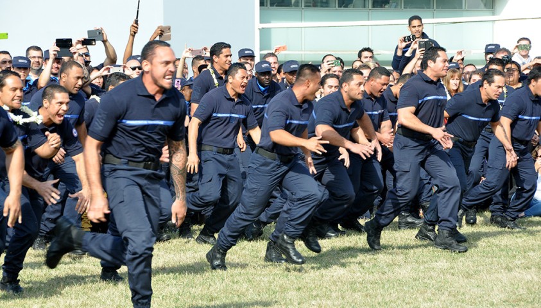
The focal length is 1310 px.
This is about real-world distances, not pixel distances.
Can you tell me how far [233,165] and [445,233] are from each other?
109 inches

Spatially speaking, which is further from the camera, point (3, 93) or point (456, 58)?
point (456, 58)

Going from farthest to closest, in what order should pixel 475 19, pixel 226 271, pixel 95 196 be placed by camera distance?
pixel 475 19 > pixel 226 271 > pixel 95 196

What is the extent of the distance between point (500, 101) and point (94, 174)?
13156 mm

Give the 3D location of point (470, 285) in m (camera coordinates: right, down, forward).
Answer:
(1.90, 1.25, 12.44)

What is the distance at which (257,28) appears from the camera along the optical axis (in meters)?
32.4

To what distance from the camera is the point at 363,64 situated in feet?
67.5

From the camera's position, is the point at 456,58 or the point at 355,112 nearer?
the point at 355,112

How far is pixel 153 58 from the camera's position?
989cm

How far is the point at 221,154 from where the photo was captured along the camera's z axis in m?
16.3

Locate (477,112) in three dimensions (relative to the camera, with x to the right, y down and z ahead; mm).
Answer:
(2729, -545, 17273)

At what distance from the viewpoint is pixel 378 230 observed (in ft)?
52.3

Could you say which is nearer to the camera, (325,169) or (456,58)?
(325,169)

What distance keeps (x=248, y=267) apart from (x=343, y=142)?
1.68 meters

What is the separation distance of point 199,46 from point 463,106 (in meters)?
14.4

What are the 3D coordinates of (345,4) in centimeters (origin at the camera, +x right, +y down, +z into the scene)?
(206, -409, 3595)

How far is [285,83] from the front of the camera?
21.4 m

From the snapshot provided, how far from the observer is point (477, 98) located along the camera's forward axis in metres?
17.2

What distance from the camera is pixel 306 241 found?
49.9ft

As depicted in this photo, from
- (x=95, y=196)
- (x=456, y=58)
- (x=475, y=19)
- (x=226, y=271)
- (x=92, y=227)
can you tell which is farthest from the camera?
(x=475, y=19)

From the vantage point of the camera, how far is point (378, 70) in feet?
57.4

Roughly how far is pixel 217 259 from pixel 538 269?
3.36 m

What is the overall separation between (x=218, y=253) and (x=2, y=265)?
2.26 m
